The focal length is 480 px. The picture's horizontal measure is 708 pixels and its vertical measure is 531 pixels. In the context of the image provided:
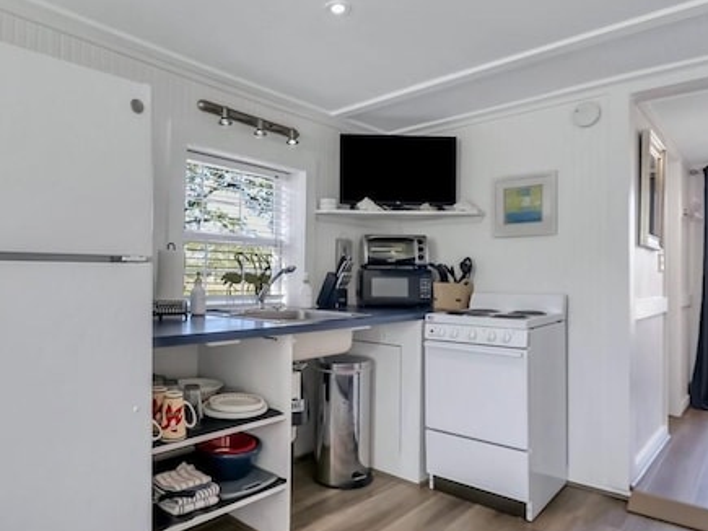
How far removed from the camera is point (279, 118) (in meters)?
2.97

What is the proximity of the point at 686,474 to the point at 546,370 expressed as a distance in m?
1.21

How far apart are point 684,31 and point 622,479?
218 centimetres

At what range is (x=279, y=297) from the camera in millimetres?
3087

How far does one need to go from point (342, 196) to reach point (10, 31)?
1980 millimetres

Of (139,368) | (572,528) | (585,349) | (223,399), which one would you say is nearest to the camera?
(139,368)

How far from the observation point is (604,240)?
9.03 ft

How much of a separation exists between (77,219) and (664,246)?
3959mm

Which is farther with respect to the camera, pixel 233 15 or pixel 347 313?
pixel 347 313

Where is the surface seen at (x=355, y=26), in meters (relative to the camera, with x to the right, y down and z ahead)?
(0.00, -1.02, 2.09)

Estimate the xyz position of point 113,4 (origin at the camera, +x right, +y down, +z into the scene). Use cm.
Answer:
(-96, -104, 185)

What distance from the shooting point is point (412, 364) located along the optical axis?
2754 mm

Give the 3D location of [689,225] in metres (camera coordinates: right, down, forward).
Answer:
(3.02, -0.36, 4.66)

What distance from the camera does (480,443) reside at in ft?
8.25

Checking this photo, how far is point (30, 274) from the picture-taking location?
1.12 m

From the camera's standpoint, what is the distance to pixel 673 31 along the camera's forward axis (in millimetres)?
2223

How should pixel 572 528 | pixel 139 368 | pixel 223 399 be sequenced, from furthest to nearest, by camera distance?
pixel 572 528, pixel 223 399, pixel 139 368

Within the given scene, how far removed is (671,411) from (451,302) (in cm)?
249

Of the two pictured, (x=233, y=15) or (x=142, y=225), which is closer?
(x=142, y=225)

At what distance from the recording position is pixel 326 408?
8.81 feet

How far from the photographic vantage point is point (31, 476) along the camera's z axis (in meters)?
1.11

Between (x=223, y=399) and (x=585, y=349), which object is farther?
(x=585, y=349)

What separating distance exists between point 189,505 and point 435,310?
72.5 inches
